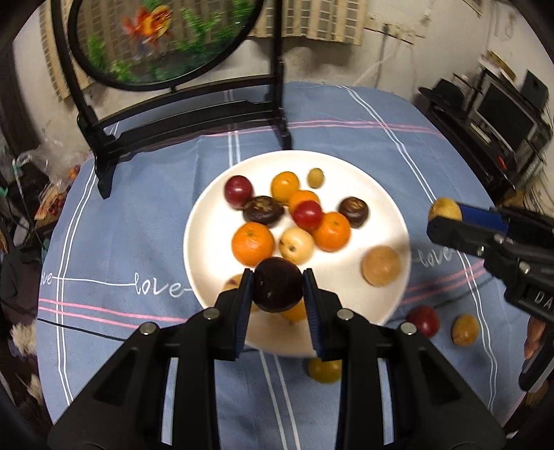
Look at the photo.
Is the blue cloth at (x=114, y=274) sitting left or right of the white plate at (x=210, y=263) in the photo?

Left.

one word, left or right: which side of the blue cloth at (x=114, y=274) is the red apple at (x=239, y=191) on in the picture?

Right.

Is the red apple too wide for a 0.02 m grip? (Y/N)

Y.

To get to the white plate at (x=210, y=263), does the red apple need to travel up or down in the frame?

Down.

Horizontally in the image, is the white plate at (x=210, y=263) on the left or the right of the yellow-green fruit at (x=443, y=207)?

Left.

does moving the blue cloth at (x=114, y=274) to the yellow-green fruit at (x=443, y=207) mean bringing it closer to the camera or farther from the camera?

Closer.

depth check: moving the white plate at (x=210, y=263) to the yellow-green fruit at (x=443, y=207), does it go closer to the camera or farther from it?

Closer.

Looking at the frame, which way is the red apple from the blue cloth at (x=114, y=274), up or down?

Up.

